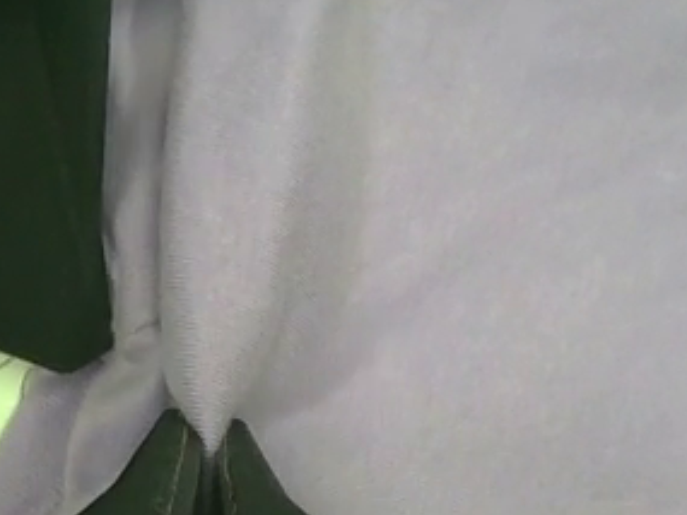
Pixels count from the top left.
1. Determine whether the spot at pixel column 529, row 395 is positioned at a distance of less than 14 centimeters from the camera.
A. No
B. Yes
A
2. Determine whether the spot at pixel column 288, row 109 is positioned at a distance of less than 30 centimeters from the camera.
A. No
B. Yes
B
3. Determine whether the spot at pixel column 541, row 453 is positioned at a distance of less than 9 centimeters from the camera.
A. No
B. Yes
A
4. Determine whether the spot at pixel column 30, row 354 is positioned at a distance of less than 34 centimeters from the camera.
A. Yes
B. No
A
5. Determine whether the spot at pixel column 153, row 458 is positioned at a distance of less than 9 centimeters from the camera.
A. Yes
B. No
B
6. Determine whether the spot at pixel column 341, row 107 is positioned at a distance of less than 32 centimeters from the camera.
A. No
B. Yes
B
